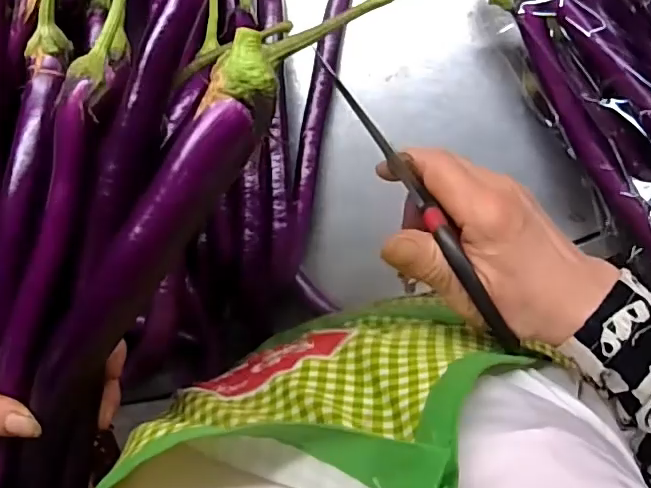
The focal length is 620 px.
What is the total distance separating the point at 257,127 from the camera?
0.25 metres

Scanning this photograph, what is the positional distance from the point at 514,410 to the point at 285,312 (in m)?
0.28

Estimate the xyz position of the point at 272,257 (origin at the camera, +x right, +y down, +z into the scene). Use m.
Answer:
(-0.041, 0.011, 0.487)

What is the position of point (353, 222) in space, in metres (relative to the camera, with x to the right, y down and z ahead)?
(0.025, -0.019, 0.551)

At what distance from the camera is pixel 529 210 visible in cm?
31.7

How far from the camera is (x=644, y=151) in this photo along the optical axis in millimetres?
437

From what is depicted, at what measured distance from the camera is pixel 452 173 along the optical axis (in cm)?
31.7

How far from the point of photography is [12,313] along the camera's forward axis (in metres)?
0.29

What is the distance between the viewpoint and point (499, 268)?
30.3 centimetres

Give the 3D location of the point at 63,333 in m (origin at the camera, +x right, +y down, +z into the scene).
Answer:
(-0.119, 0.043, 0.264)

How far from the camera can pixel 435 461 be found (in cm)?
18.6

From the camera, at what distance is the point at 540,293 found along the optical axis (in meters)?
0.30

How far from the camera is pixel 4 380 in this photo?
28.4 cm
